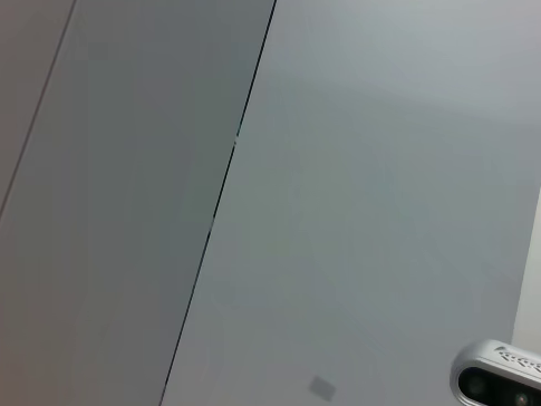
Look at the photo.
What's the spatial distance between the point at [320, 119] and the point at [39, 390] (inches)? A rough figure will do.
From the point at [320, 119] to the point at [39, 390] it is 20 inches.
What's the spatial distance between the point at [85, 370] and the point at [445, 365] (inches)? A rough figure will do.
From the point at [85, 370] to the point at [445, 365] it is 16 inches.
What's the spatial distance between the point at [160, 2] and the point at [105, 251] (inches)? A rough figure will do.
From the point at [160, 2] to the point at [105, 251] it is 10 inches.
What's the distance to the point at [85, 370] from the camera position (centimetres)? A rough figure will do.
The camera is separated from the point at [85, 370] by 68 centimetres.
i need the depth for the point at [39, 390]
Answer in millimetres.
From the viewpoint of this photo, the point at [39, 390] is 611 millimetres away.
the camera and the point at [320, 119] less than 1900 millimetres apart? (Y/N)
Y
